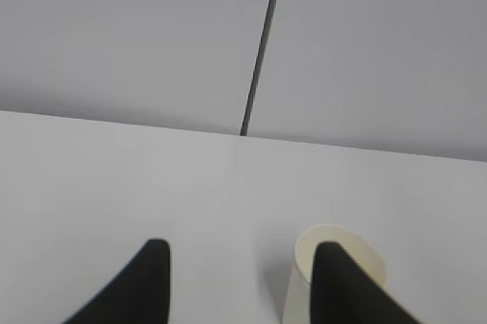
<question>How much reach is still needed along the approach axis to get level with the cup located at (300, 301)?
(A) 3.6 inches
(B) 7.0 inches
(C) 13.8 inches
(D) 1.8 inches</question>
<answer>(B)</answer>
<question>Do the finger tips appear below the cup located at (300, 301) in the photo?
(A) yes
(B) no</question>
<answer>(B)</answer>
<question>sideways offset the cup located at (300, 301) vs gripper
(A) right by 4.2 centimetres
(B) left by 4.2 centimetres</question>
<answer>(A)</answer>
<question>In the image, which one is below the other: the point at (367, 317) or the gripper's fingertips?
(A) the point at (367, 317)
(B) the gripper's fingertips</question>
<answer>(A)</answer>
